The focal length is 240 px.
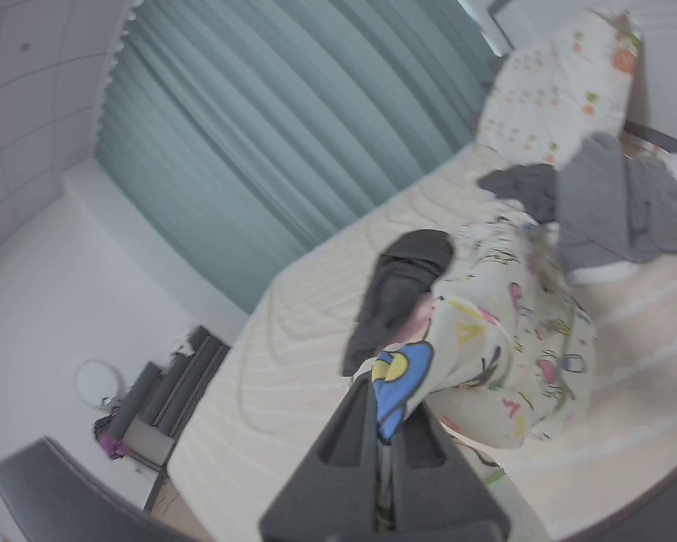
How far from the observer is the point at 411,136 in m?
1.21

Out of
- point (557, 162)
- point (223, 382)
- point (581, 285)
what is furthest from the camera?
point (223, 382)

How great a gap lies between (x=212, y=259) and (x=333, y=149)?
1821 mm

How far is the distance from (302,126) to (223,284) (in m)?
2.06

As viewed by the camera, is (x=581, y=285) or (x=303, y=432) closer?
(x=581, y=285)

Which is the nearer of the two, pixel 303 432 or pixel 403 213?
pixel 303 432

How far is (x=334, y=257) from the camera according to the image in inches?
46.24

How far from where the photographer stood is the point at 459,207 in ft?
2.07

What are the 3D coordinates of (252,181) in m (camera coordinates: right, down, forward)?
(-0.651, -0.643, 1.698)

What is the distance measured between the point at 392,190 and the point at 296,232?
822mm

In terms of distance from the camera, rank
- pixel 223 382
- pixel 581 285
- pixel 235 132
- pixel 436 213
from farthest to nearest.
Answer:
pixel 235 132
pixel 223 382
pixel 436 213
pixel 581 285

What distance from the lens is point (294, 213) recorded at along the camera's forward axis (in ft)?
5.84

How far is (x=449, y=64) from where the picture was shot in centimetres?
92.8

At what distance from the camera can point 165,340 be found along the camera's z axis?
7.899 ft

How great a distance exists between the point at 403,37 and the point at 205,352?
3.18m

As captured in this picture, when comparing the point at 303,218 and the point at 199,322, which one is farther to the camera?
the point at 199,322

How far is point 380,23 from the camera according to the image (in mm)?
868

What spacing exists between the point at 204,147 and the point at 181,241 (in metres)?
1.26

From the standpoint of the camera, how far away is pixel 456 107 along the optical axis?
1.07 m

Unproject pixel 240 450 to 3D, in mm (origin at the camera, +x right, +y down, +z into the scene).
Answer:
(-302, 529, 620)

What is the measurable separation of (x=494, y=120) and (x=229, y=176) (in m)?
1.77

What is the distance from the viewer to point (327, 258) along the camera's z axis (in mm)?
1245

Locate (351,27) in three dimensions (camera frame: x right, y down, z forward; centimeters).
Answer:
(1.6, -124.3, 89.0)
